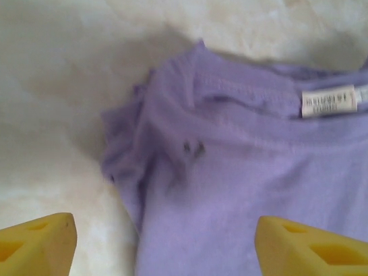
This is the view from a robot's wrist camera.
The physical width of the small white label at column 328, row 100 comes out to two centimetres.
In camera coordinates, the small white label at column 328, row 100 has a depth of eighteen centimetres.
